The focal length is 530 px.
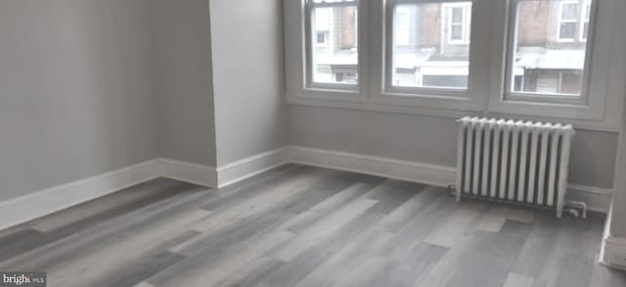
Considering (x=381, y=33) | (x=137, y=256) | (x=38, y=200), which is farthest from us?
(x=381, y=33)

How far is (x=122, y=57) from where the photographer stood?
4.24 meters

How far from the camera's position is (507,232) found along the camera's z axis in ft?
11.0

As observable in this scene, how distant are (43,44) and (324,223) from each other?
2.31 meters

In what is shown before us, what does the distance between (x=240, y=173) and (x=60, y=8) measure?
1.90 metres

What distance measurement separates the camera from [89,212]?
151 inches

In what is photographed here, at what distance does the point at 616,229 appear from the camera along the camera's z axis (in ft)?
9.35

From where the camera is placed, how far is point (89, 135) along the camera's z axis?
4055mm

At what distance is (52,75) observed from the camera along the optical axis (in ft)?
12.2

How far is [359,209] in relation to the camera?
385 centimetres

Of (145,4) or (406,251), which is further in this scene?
(145,4)

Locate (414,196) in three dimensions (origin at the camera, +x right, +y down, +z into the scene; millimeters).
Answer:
(792, 413, 4109)

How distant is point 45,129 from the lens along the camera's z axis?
147 inches

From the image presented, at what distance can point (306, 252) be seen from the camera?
3.11m

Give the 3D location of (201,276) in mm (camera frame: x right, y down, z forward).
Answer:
(-593, 711, 2807)

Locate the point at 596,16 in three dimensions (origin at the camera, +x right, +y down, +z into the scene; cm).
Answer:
(190, -85, 352)

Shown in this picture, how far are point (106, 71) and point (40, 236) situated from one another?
54.6 inches

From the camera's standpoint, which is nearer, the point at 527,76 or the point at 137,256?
the point at 137,256

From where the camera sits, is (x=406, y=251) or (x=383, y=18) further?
(x=383, y=18)

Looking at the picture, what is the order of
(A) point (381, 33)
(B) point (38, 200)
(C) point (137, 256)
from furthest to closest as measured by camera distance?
(A) point (381, 33) > (B) point (38, 200) > (C) point (137, 256)

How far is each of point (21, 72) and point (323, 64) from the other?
98.1 inches

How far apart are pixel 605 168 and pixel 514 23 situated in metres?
1.21

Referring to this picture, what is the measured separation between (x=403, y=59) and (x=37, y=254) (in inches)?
120
